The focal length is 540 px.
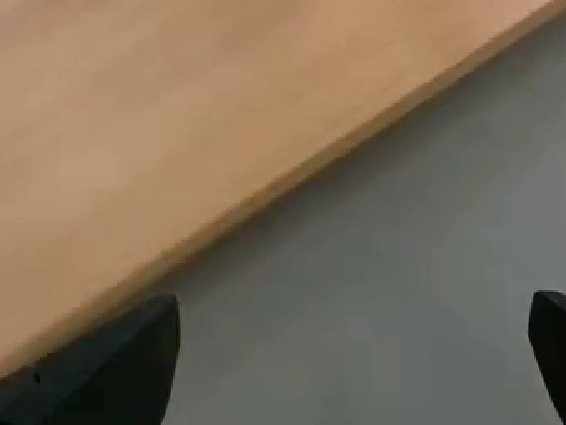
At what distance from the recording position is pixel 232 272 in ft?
0.731

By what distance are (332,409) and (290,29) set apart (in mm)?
145

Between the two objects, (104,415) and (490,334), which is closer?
(104,415)

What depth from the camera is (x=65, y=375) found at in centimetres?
7.2

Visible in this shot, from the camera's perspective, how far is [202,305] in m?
0.220

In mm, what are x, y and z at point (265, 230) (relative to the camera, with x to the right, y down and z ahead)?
(-7, 8, 227)

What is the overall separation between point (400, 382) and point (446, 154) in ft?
0.318

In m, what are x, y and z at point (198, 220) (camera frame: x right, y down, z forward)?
(-0.028, 0.003, 0.186)

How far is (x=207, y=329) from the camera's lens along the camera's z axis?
0.708 feet

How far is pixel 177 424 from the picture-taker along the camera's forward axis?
20.4cm

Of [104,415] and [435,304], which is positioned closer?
[104,415]

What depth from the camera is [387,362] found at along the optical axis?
0.201m

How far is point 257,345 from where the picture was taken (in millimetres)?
210

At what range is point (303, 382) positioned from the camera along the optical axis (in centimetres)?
20.3

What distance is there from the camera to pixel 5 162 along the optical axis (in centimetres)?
20.7

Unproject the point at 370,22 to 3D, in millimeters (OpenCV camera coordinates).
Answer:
(33, -72, 206)

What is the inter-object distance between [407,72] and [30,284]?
0.492 ft

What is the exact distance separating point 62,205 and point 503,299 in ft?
0.548

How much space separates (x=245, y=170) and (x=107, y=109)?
0.201 feet

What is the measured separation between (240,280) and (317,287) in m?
0.031
